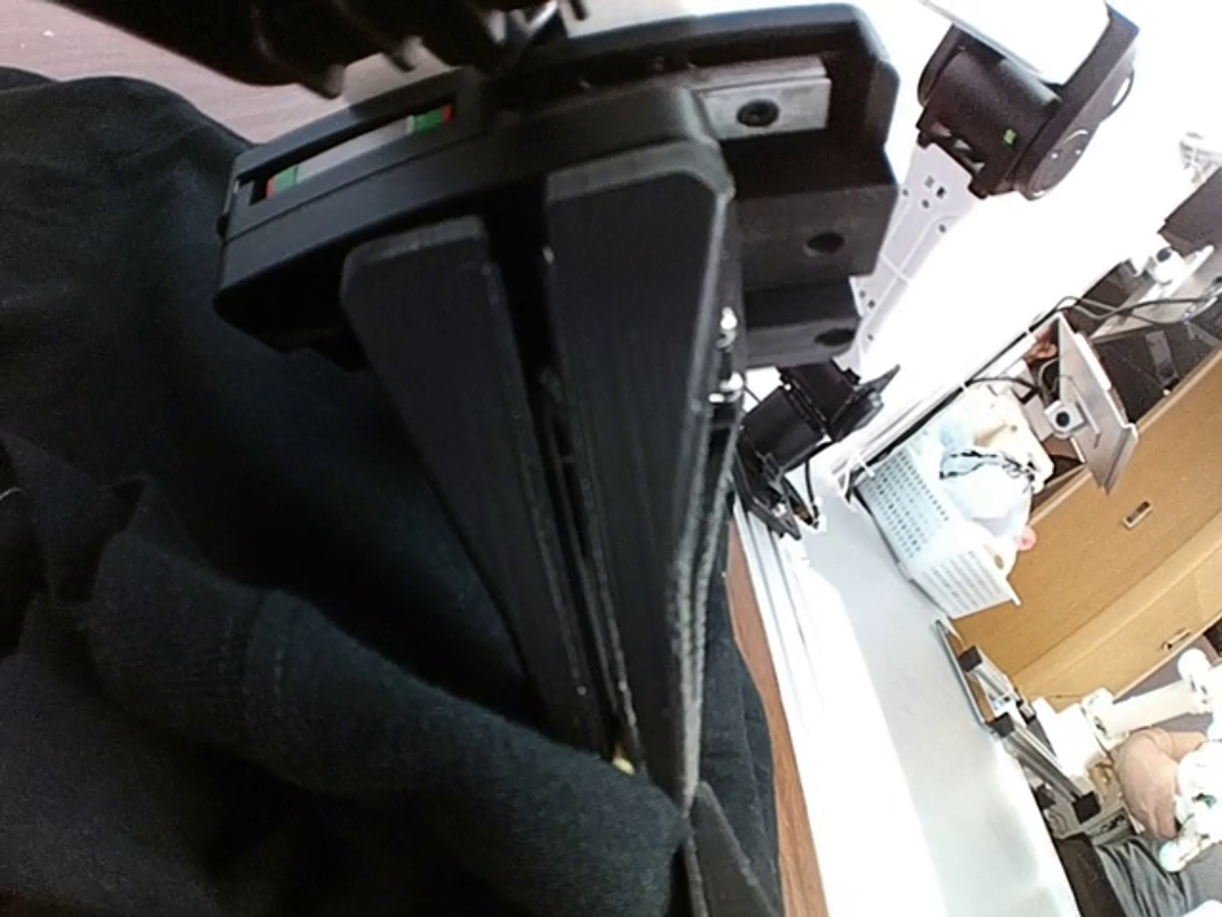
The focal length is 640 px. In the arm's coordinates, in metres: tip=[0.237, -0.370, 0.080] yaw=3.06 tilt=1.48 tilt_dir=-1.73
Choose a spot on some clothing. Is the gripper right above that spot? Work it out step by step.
Clothing: pixel (230, 728)
Where the gripper would land: (417, 908)
Offset right in the picture: about -0.059 m
Offset up in the picture: about -0.021 m (measured in the arm's xy plane; from this camera angle, the point appears above the landing spot)
Picture right, in the arm's axes = (cos(yaw), sin(yaw)) = (cos(3.06), sin(3.06)) = (-0.997, 0.082)
Picture up, in the arm's axes = (-sin(yaw), cos(yaw)) = (-0.082, -0.997)
Move = offset right * picture right + offset up * picture up = -0.059 * (-0.997, 0.082) + (-0.021) * (-0.082, -0.997) = (0.061, 0.016) m
Goal = tip + move = (0.237, -0.370) + (0.061, 0.016) = (0.298, -0.354) m
Length of the move = sqrt(0.061^2 + 0.016^2) = 0.063 m
Lined up (within 0.02 m)? 0.063 >= 0.02, so no
